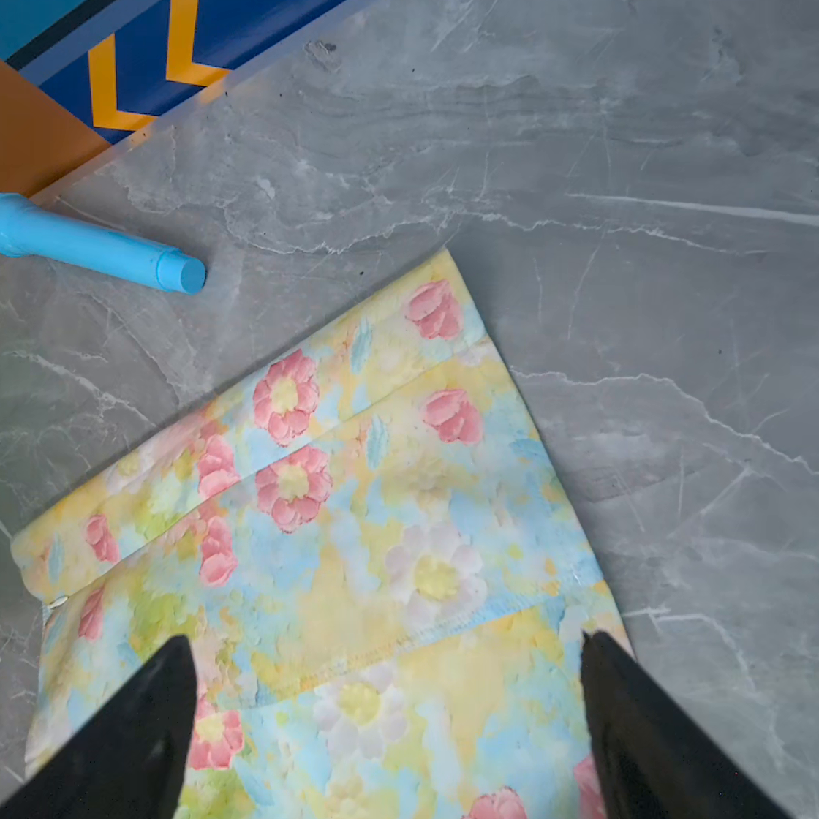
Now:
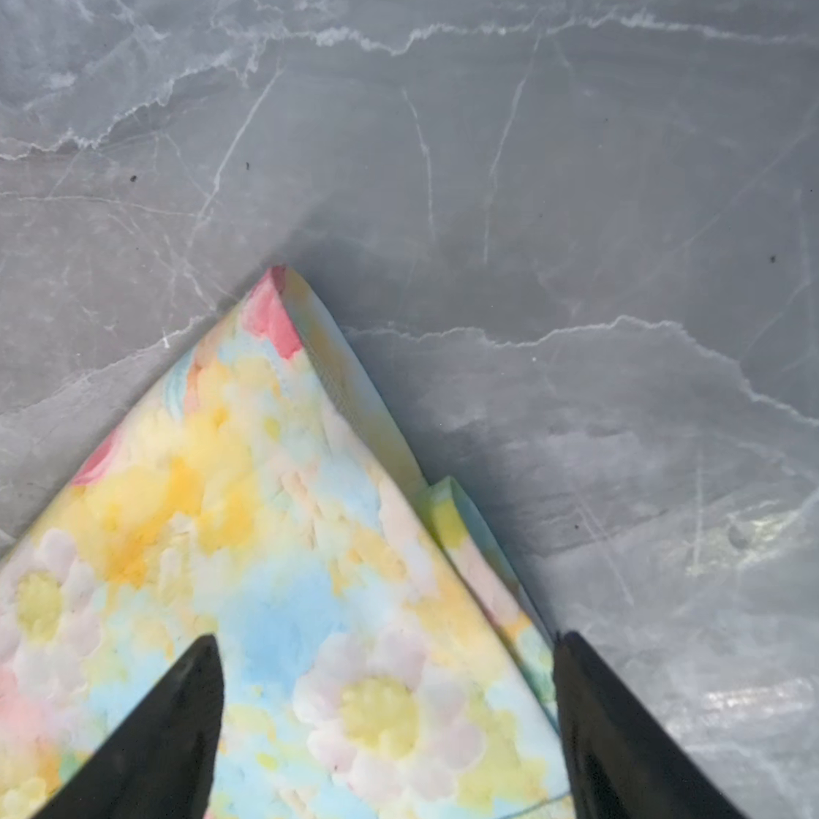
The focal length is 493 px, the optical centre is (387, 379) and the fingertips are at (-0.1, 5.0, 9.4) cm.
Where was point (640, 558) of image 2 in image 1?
[648, 504]
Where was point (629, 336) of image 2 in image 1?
[645, 384]
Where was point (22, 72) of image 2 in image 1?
[298, 208]
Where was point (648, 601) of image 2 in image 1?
[653, 529]
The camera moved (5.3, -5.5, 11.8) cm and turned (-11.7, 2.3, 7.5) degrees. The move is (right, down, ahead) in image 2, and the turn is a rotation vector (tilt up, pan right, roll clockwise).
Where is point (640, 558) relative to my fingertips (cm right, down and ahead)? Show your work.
Same point in image 1: (648, 504)
Lens distortion: small
With the camera's turn undone = (648, 504) rotated by (11.7, -2.3, -7.5) degrees = (625, 368)
Parallax in y = 368 - 558 = -190 px
Pixels from centre = 368 - 379 = -11 px
Depth = (focal length * move down - pixels from centre * move ahead) / parallax = (493 * (-5.5) - (-11) * 11.8) / (-190) = (-2711.5 - (-129.8)) / (-190) = -2581.7 / (-190) = 13.6 cm
Right of the camera ~ 7.0 cm
Down from the camera ~ 4.6 cm
From the fingertips = (right, down, depth) - fingertips = (7.0, 4.6, 13.6) - (-0.1, 5.0, 9.4) = (7.1, -0.4, 4.2) cm
If I closed now, would that point be between the fingertips? no
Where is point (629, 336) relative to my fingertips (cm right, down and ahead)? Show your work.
Same point in image 1: (645, 384)
Lens distortion: small
With the camera's turn undone = (645, 384) rotated by (11.7, -2.3, -7.5) degrees = (618, 250)
Parallax in y = 250 - 336 = -86 px
Pixels from centre = 250 - 379 = -129 px
Depth = (focal length * move down - pixels from centre * move ahead) / parallax = (493 * (-5.5) - (-129) * 11.8) / (-86) = (-2711.5 - (-1522.2)) / (-86) = -1189.3 / (-86) = 13.8 cm
Right of the camera = (x - centre x) * depth / focal length = (629 - 387) * 13.8 / 493 = 6.8 cm
Down from the camera = (y - centre y) * depth / focal length = (336 - 379) * 13.8 / 493 = -1.2 cm
From the fingertips = (right, down, depth) - fingertips = (6.8, -1.2, 13.8) - (-0.1, 5.0, 9.4) = (6.9, -6.2, 4.4) cm
If I closed now, would that point be between the fingertips? no
